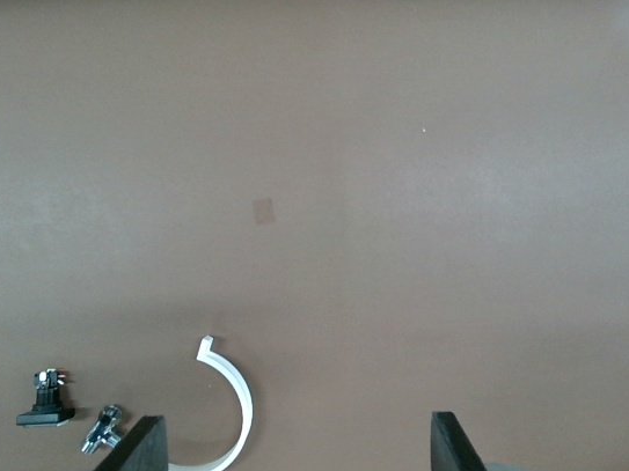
1. What's the distance to the white curved strip at column 246, row 417 from the camera position in cm?
~52.9 cm
2. Say the depth of point column 178, row 267. Answer in cm.
~54.7 cm
3. I need the actual distance from point column 543, row 229 to point column 93, row 255, not the on-screen one. Answer in cm.
~54.6 cm
4. is point column 17, row 343 further away than 100 cm from cam
No
5. Estimate the camera's range to point column 93, row 255. Answer in cm.
~55.0 cm
6. Give the depth of point column 469, row 292 relative to the camera. Answer in cm.
~53.6 cm
7. From the viewpoint of this shot, is point column 543, row 229 under 40 cm away?
No
8. What is the direct line distance between point column 429, row 176 and the white curved strip at column 246, row 417 in cm?
~36.2 cm
